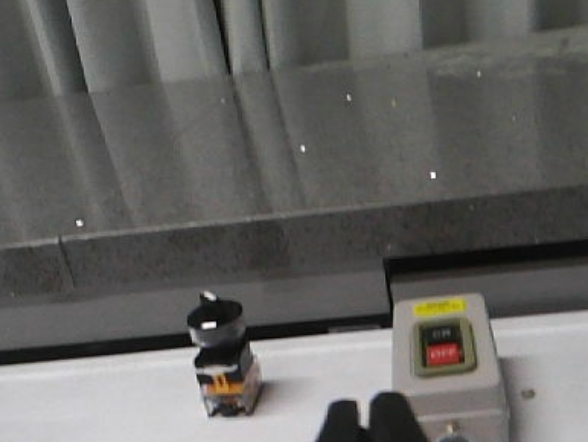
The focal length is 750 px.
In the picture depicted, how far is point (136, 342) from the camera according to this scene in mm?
577

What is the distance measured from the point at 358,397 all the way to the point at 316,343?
0.253ft

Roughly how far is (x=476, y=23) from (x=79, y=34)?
1.896 ft

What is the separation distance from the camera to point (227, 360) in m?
0.451

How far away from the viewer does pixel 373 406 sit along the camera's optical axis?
108mm

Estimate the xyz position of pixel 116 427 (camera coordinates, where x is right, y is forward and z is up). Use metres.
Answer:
(-0.111, 0.482, -0.130)

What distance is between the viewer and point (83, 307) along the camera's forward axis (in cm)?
57.0

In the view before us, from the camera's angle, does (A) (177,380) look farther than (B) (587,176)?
Yes

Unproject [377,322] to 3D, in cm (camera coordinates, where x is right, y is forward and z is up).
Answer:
(6.0, 54.2, -7.4)

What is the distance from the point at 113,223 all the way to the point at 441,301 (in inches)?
9.69

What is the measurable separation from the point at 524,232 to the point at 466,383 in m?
0.151

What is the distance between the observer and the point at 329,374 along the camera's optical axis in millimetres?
492

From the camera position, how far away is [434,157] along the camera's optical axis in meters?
0.573

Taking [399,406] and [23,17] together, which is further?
[23,17]

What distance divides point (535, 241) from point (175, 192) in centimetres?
28.0

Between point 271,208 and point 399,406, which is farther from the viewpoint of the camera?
point 271,208

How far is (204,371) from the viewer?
45.2cm

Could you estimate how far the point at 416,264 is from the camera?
0.528m

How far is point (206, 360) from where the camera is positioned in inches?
17.82

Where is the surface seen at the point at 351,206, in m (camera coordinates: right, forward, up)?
(0.038, 0.502, 0.010)

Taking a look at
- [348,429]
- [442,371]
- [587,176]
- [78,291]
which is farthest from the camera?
[78,291]

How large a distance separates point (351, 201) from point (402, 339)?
124mm

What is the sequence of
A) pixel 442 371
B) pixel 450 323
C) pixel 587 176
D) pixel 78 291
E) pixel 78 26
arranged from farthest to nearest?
pixel 78 26, pixel 78 291, pixel 587 176, pixel 450 323, pixel 442 371
